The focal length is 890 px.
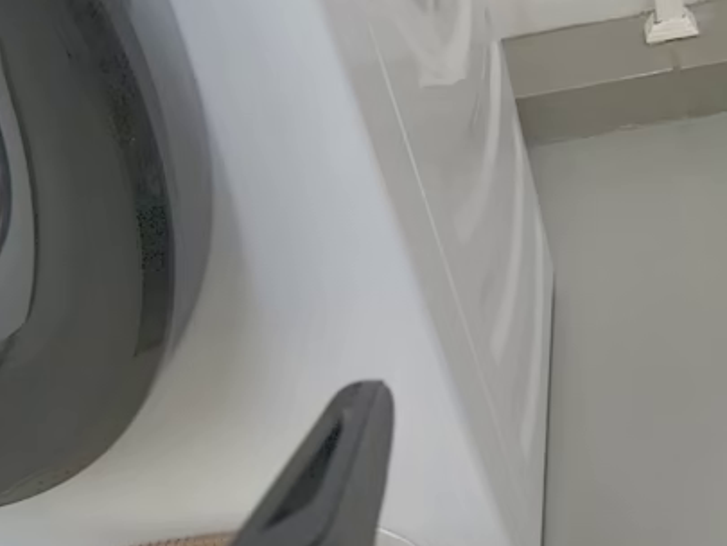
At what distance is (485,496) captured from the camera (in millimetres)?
502

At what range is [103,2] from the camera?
335 millimetres

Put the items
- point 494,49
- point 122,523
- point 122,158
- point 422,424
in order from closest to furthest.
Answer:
point 122,158 < point 422,424 < point 122,523 < point 494,49

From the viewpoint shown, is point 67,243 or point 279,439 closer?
point 67,243

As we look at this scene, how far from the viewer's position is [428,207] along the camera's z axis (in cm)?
45.2

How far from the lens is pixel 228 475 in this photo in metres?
0.529

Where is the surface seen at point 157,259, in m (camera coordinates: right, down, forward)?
(-0.084, -0.006, 0.390)

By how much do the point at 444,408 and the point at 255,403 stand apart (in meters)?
0.102

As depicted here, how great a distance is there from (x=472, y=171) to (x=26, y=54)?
0.285 metres

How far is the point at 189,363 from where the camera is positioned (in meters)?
0.482

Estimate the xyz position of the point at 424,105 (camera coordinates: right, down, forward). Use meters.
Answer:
(0.033, -0.090, 0.473)

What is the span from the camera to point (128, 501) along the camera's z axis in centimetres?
55.8

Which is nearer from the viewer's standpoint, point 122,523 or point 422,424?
point 422,424

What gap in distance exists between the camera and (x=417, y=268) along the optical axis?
0.424 metres

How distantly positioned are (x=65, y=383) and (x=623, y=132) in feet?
2.723

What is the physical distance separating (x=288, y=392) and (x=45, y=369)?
0.115 m

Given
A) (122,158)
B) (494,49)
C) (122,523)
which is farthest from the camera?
(494,49)

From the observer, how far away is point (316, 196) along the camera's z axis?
406 millimetres

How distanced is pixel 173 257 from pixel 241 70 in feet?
0.274

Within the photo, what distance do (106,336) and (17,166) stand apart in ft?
0.268

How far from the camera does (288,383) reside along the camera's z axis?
0.478 meters

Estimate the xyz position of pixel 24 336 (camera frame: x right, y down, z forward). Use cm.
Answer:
(-15.1, 2.9, 43.6)
